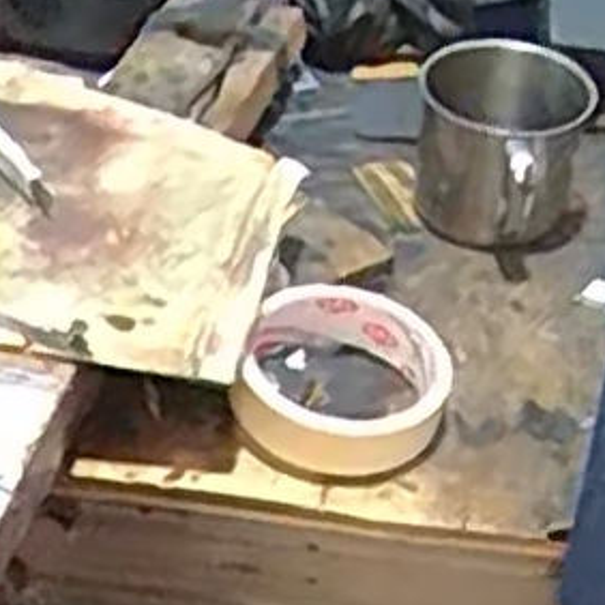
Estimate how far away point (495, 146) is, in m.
0.647
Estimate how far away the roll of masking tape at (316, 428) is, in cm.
58.5
